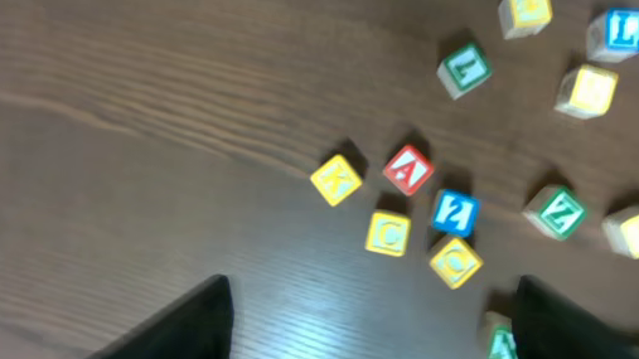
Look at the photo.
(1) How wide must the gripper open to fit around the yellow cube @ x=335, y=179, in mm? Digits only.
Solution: 31
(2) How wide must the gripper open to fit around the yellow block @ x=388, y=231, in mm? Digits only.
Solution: 30
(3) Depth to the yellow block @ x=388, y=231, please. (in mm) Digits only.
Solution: 320
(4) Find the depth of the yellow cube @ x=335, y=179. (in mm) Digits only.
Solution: 322
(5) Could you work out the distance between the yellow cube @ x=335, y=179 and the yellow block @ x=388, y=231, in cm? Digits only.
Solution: 5.8
